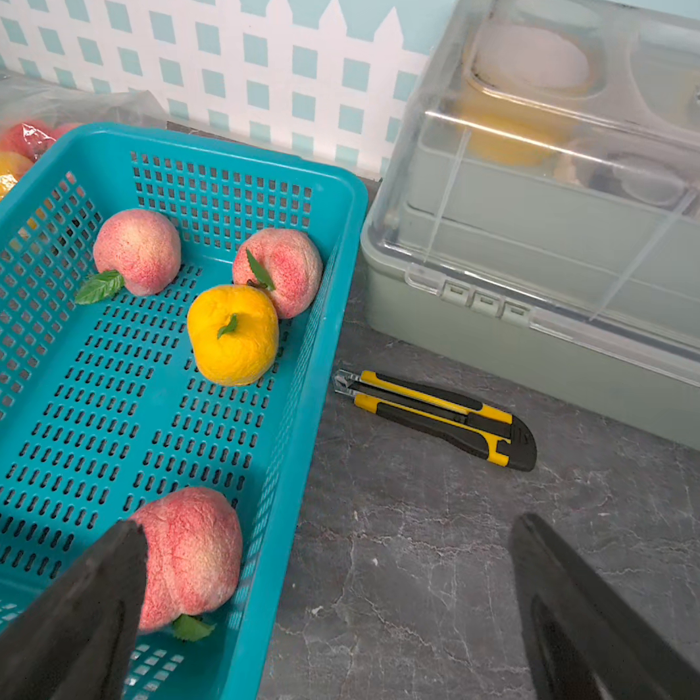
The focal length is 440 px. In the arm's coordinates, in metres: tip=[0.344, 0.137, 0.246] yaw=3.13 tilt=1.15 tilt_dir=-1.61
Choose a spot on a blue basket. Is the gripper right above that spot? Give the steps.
Blue basket: at (180, 144)
Where the gripper would land: (306, 649)
Gap right in the picture ≈ -0.122 m
Gap up in the picture ≈ 0.323 m
Picture right, in the arm's axes = (cos(yaw), sin(yaw)) = (cos(3.13), sin(3.13)) = (-1.000, 0.012)
Picture up, in the arm's axes = (-sin(yaw), cos(yaw)) = (-0.012, -1.000)
Move = gap right · picture right + gap up · picture up = -0.122 · (-1.000, 0.012) + 0.323 · (-0.012, -1.000) = (0.118, -0.324) m
Goal = tip + move = (0.344, 0.137) + (0.118, -0.324) = (0.462, -0.187) m
Length of the move = √(0.118² + (-0.324)²) = 0.345 m
Lined up (within 0.02 m)? 0.345 ≥ 0.02, so no
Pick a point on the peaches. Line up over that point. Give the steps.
Peaches: at (138, 251)
Where the gripper would land: (306, 649)
Gap right in the picture ≈ -0.150 m
Gap up in the picture ≈ 0.245 m
Picture right, in the arm's axes = (cos(yaw), sin(yaw)) = (cos(3.13), sin(3.13)) = (-1.000, 0.012)
Picture up, in the arm's axes = (-sin(yaw), cos(yaw)) = (-0.012, -1.000)
Move = gap right · picture right + gap up · picture up = -0.150 · (-1.000, 0.012) + 0.245 · (-0.012, -1.000) = (0.147, -0.247) m
Goal = tip + move = (0.344, 0.137) + (0.147, -0.247) = (0.491, -0.110) m
Length of the move = √(0.147² + (-0.247)²) = 0.287 m
Lined up before moving (within 0.02 m)? 0.287 ≥ 0.02, so no
